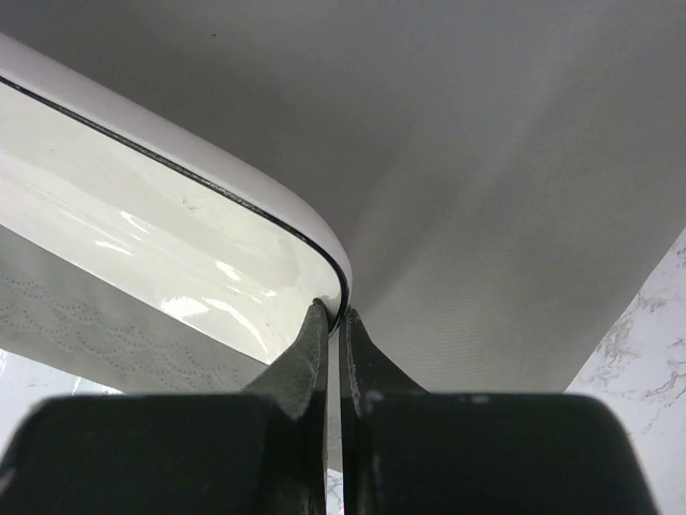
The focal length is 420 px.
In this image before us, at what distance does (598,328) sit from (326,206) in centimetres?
16.3

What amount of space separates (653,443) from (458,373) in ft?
0.423

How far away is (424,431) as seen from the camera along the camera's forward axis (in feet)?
0.105

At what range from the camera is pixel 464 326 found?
0.231 meters

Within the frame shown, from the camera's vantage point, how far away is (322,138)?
20.5 cm

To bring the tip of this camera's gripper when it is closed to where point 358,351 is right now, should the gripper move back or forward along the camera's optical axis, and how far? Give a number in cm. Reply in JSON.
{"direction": "back", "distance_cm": 4.9}

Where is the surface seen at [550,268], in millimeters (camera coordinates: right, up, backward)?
(108, -5, -215)

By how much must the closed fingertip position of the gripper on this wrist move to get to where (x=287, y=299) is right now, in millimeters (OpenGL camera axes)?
(-19, 4, -16)

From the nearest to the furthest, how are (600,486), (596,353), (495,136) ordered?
(600,486), (495,136), (596,353)

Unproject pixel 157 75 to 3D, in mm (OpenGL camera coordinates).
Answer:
(-90, 89, -203)

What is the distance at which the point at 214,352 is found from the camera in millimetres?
254

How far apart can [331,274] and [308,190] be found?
3.46 inches

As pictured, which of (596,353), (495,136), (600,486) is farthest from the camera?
(596,353)

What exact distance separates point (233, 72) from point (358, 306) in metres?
0.135

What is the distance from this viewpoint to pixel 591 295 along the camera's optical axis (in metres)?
0.219

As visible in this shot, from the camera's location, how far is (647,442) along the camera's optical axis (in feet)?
0.822

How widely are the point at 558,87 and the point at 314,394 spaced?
0.595 ft

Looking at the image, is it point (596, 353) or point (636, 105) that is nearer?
point (636, 105)

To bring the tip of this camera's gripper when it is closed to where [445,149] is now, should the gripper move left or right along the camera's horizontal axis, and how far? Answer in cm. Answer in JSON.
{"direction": "right", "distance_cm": 5.2}

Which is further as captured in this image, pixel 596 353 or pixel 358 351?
pixel 596 353

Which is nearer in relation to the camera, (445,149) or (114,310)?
(445,149)

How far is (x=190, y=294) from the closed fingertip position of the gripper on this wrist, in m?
0.078

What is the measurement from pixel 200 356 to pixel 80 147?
13.7 cm

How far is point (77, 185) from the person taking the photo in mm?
182

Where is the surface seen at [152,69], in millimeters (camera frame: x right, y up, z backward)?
(-92, 92, -202)

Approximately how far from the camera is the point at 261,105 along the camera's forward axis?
0.202 metres

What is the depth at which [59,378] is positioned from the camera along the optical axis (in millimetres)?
289
